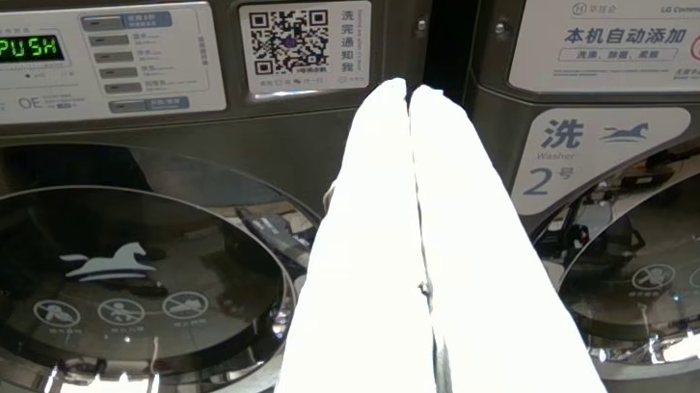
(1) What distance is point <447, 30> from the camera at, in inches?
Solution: about 22.9 in
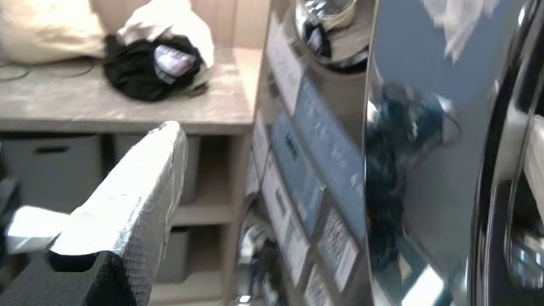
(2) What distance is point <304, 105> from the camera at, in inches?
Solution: about 28.7 in
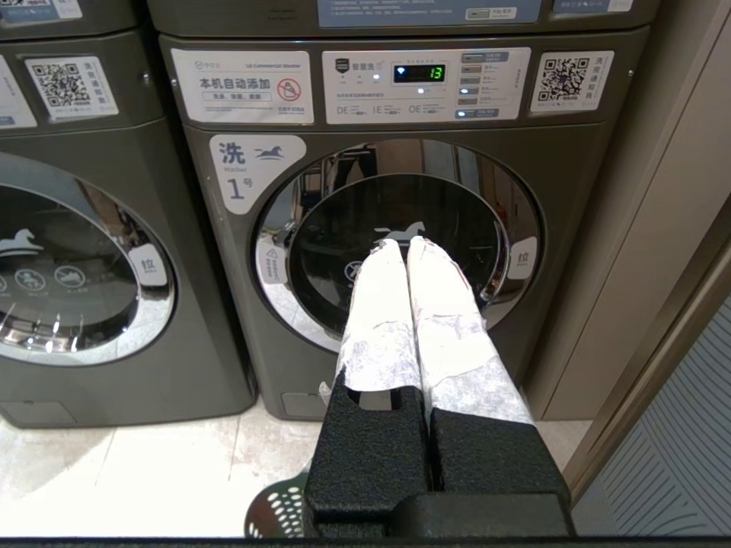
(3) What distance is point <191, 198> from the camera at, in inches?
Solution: about 35.3 in
